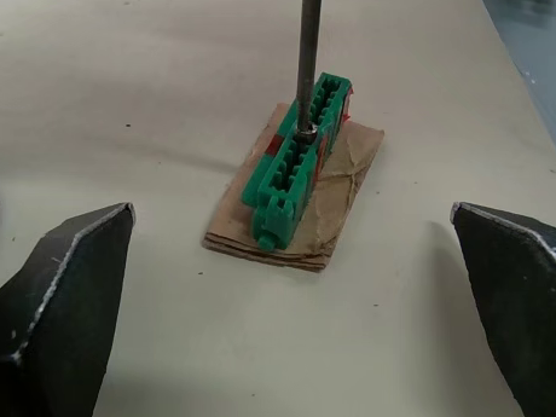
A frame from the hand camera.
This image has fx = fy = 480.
Find the distance between the point at [259, 277] and the point at [468, 38]. Report lengths in mm. Number only. -> 125
Which is farther away in this picture, the point at [468, 38] or the point at [178, 239]? -> point at [468, 38]
Which of the point at [57, 156] or the point at [154, 391] is the shorter distance from the camera? -> point at [154, 391]
Quick one: depth of the point at [259, 277], in mm? Number only. -> 100
